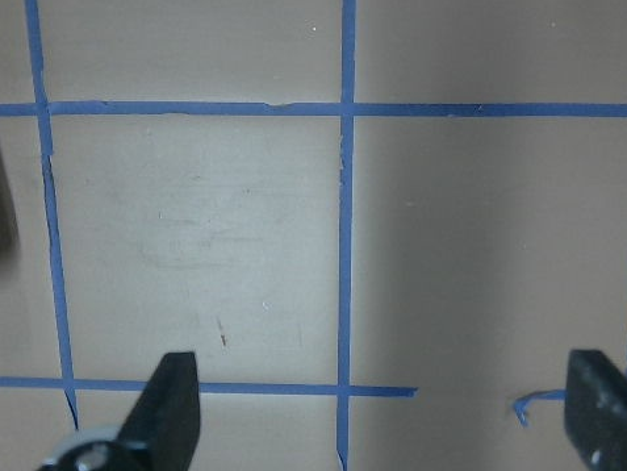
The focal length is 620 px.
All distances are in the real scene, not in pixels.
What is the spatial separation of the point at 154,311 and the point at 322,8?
28.3cm

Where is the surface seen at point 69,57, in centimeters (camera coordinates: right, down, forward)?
(-19.0, -13.8, 48.0)

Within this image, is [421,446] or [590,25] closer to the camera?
[590,25]

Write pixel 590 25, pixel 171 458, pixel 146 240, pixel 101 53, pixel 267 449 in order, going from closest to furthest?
pixel 171 458, pixel 590 25, pixel 101 53, pixel 146 240, pixel 267 449

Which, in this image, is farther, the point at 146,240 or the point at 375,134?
the point at 146,240

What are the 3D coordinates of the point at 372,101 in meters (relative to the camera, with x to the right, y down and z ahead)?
(0.046, -0.103, 0.470)

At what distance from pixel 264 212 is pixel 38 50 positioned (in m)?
0.215

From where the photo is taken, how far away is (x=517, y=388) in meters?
0.520

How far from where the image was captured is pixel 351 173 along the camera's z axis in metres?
0.486

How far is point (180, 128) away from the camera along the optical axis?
0.487 m

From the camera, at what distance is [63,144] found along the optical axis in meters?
0.498

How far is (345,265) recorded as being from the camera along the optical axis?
0.505m

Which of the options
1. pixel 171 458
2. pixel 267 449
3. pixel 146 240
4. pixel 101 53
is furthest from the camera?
pixel 267 449

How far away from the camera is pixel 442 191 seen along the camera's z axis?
0.483 m

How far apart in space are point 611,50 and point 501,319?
0.226 metres

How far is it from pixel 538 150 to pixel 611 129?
0.057 meters

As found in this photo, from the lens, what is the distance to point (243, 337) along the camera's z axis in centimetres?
52.8

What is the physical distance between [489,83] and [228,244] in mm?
243

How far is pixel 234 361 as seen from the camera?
0.534 metres

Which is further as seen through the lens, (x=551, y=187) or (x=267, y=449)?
(x=267, y=449)

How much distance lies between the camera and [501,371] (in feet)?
1.698

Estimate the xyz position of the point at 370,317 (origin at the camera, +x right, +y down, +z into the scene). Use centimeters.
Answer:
(4.7, 6.9, 51.5)

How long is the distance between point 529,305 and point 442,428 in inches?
5.19
